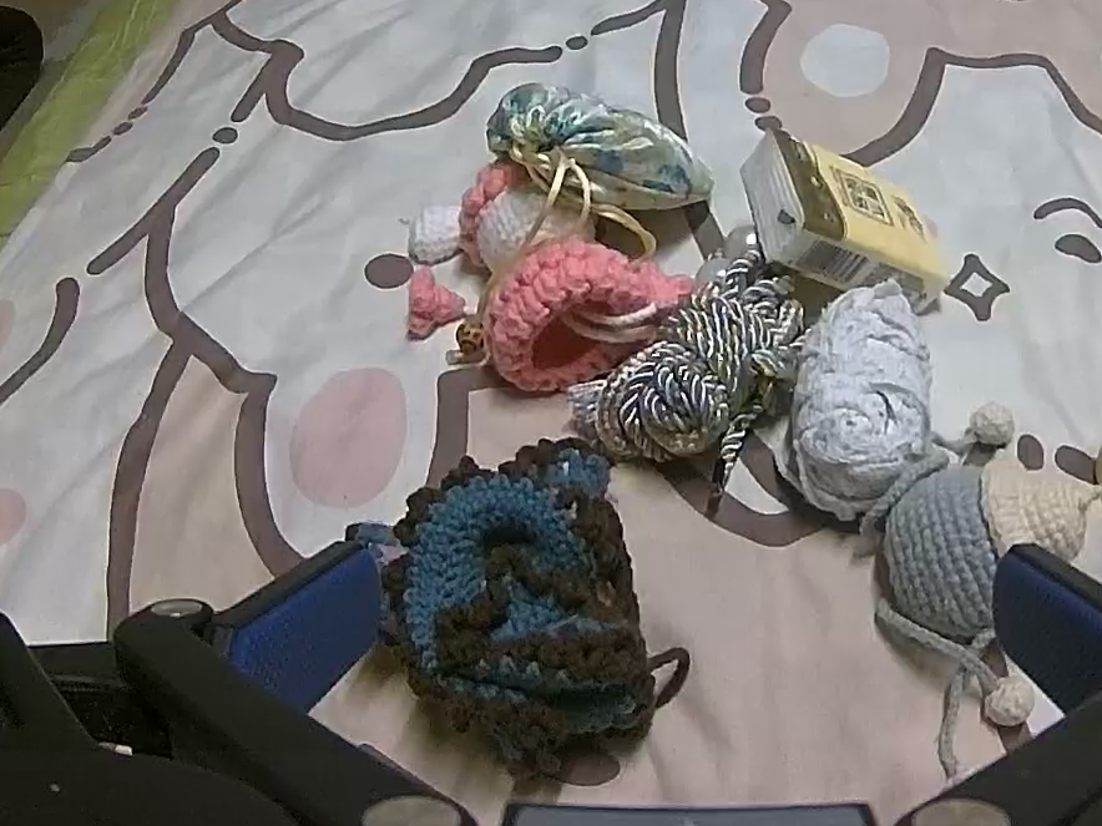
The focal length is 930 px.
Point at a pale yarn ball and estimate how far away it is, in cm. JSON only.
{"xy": [858, 429], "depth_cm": 27.0}
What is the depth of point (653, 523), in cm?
28.8
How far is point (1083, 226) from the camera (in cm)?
38.0
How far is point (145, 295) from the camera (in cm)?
34.7
